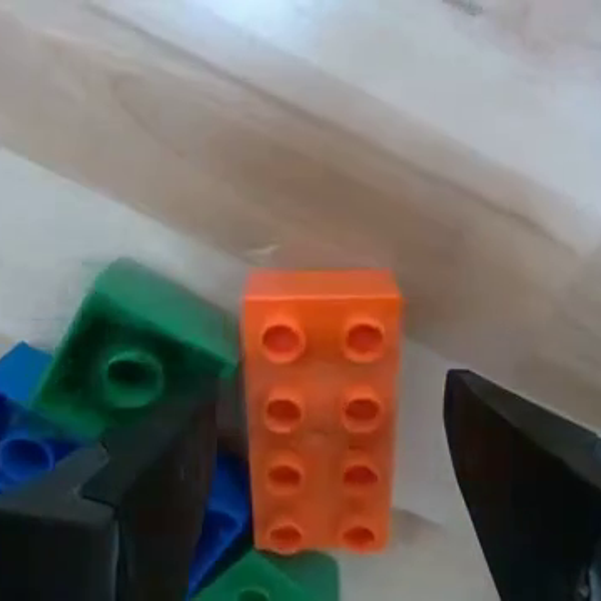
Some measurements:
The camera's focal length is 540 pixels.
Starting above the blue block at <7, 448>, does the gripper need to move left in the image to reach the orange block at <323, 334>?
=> No
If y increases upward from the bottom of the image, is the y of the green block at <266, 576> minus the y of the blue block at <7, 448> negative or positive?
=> Negative
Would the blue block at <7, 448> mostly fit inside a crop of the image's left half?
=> Yes
